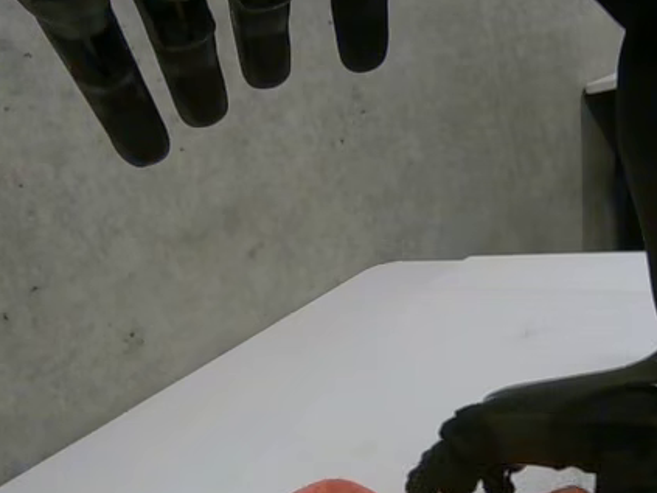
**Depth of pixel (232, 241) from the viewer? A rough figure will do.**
83 cm.

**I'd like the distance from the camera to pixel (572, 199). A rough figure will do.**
159 cm.

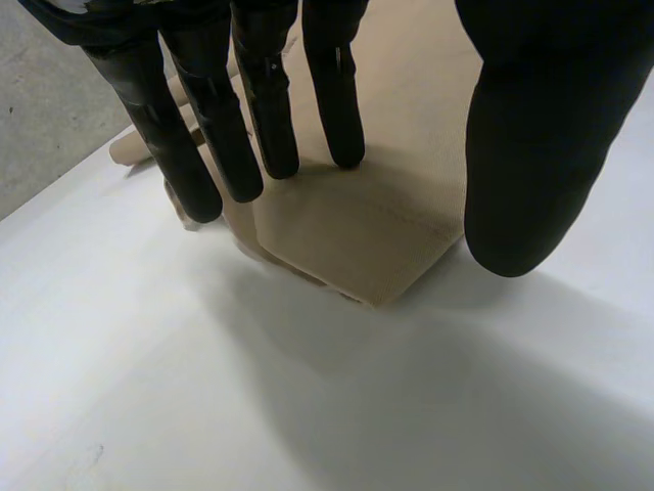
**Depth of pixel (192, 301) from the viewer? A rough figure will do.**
19 cm.

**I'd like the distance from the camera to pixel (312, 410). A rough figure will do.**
13 cm.

